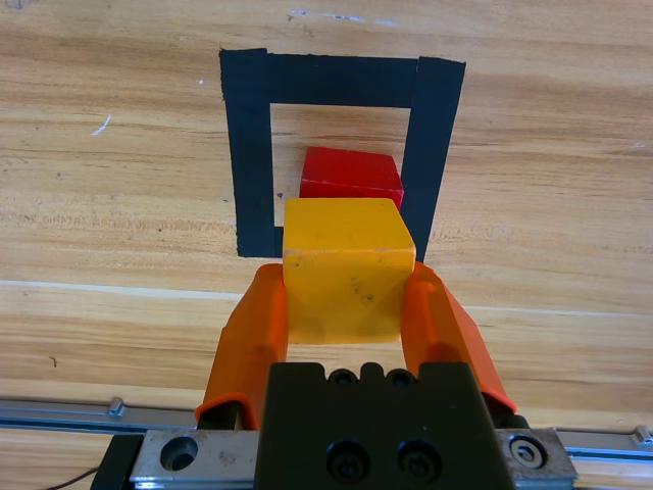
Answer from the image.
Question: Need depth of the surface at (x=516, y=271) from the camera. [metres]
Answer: 0.220

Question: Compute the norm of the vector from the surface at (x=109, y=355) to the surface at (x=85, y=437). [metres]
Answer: 0.110

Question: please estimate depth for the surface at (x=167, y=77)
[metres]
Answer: 0.172

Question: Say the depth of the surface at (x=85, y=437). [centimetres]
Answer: 32.5

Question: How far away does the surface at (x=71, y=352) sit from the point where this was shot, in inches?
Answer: 10.6

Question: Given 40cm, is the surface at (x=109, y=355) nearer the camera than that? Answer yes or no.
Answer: Yes.

